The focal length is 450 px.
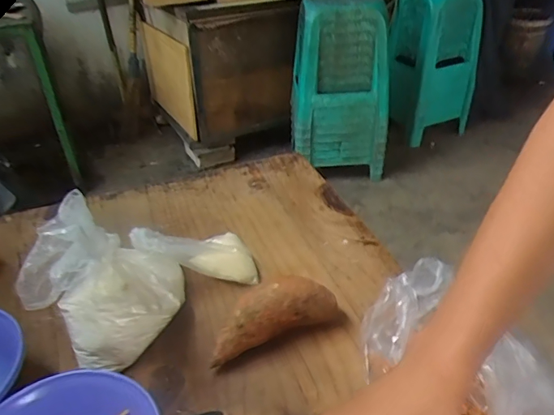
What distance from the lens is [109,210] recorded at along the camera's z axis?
0.682m

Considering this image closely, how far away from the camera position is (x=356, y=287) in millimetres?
504

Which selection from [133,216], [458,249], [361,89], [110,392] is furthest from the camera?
[361,89]

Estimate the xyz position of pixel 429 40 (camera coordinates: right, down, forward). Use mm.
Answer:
(898, -986, 2658)

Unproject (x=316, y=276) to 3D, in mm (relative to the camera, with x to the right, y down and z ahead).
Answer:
(46, 81, 526)

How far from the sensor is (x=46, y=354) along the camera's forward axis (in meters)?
0.471

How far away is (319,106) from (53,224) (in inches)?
80.29

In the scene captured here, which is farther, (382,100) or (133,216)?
(382,100)

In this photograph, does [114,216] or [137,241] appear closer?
[137,241]

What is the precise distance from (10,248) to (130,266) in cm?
25.8

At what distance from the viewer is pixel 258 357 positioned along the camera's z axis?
432mm

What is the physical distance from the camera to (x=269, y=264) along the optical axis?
21.67 inches

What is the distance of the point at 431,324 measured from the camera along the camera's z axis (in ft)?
1.001

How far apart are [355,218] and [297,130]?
1831mm

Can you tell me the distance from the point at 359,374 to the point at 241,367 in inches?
4.32

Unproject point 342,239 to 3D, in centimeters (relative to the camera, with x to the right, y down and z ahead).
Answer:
(8.4, 4.1, 57.7)

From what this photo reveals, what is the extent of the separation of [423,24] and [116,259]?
2597 mm

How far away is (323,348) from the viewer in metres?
0.439

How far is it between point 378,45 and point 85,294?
186.9cm

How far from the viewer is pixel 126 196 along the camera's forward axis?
719 mm

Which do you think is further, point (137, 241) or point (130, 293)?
point (137, 241)

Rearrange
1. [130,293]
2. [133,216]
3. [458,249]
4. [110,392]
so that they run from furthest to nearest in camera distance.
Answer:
[458,249], [133,216], [130,293], [110,392]

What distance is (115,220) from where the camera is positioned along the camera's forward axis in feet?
2.146
